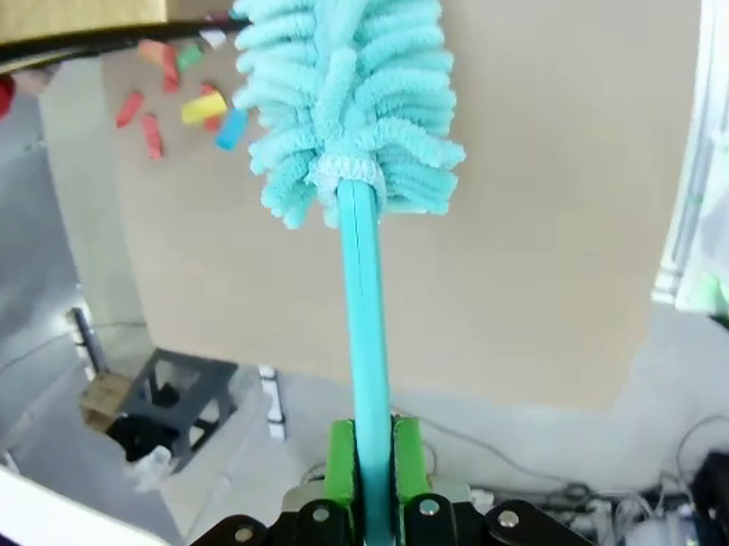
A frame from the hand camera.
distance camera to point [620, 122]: 0.39 metres
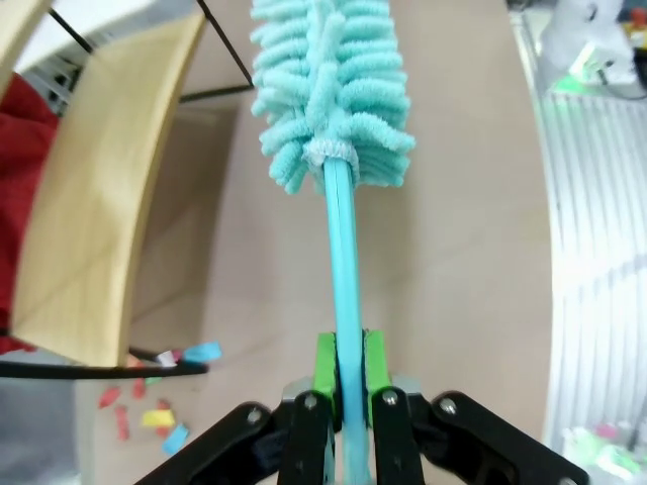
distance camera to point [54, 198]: 0.33 metres
